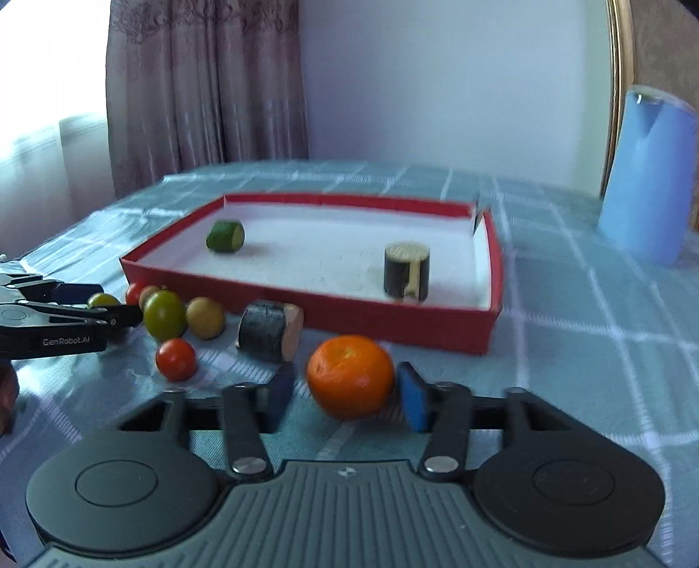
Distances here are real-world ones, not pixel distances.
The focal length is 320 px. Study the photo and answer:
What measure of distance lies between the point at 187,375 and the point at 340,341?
98 mm

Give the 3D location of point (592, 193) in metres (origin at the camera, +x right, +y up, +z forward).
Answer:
(0.798, 0.314, 0.801)

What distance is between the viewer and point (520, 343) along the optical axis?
0.196m

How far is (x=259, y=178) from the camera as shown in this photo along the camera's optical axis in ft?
1.960

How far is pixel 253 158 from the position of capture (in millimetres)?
1178

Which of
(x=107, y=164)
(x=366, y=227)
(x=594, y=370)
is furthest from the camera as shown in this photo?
(x=107, y=164)

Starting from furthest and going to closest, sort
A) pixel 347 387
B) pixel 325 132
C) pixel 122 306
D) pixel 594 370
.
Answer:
pixel 325 132 → pixel 122 306 → pixel 594 370 → pixel 347 387

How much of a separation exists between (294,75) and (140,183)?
0.821 meters

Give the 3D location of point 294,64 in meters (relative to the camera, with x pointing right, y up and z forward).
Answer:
(-0.226, 1.005, 1.188)

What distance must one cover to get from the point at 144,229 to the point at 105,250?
0.071 m

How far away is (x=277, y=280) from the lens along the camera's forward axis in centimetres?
27.2

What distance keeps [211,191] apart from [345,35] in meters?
1.003

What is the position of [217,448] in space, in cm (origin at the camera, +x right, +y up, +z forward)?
(-5.6, -6.9, 12.4)

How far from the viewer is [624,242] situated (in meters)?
0.322

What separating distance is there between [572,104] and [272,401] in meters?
1.137

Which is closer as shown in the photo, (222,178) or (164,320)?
(164,320)

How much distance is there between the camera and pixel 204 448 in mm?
123

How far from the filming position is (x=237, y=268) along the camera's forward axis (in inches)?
11.50

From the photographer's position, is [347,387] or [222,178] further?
[222,178]

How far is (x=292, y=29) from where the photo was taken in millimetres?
1094

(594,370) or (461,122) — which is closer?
(594,370)

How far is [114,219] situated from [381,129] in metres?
1.027

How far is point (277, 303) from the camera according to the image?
0.636 feet
